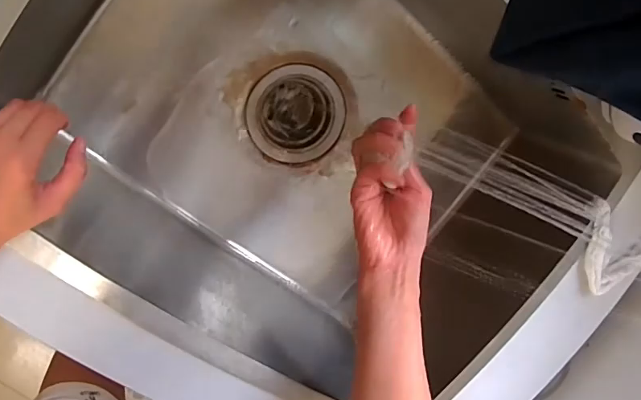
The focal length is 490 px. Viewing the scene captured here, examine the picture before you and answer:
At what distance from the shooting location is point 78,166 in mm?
315

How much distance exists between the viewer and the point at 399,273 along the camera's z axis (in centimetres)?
39.6

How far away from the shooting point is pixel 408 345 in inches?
15.16

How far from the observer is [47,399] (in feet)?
1.699

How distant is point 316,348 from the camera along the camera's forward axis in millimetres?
525

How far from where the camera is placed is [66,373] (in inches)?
23.06

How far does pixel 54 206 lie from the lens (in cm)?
30.6

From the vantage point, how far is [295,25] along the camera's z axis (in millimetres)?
487

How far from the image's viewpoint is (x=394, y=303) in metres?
0.392
